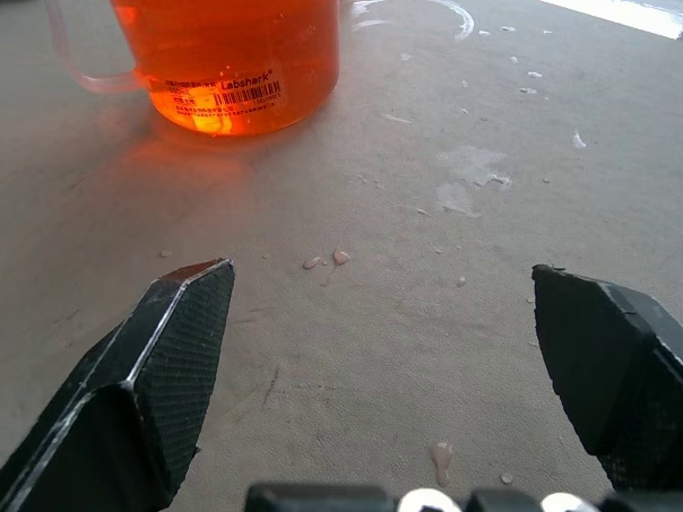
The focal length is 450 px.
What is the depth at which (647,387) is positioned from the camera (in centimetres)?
6.5

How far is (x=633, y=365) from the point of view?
0.068m

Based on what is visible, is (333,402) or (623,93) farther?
(623,93)

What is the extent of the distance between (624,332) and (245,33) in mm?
153

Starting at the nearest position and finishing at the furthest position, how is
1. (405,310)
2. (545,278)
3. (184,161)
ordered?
1. (545,278)
2. (405,310)
3. (184,161)

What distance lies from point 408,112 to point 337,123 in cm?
3.2

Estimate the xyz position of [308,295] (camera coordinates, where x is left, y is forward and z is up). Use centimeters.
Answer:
(1.0, 13.6, -1.2)

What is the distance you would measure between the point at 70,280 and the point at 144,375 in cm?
10.1

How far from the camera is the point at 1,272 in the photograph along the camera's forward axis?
0.474 feet

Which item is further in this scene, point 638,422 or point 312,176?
point 312,176

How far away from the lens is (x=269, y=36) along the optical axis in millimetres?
167

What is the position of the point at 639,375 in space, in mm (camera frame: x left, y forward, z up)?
(-45, 67, -18)

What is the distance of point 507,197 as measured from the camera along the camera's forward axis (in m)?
0.163

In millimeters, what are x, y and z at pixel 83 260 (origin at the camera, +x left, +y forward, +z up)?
(86, 148, -2)

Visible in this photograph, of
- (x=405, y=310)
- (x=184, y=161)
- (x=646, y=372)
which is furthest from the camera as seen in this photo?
(x=184, y=161)

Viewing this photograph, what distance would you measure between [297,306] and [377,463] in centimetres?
4.9

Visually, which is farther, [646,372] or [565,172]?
[565,172]

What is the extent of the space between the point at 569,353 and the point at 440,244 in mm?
68

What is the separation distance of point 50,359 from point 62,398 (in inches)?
3.18

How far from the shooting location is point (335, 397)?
11.6 cm

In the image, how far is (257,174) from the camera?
6.86 inches

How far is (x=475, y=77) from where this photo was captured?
0.215m

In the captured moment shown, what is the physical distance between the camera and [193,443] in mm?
75
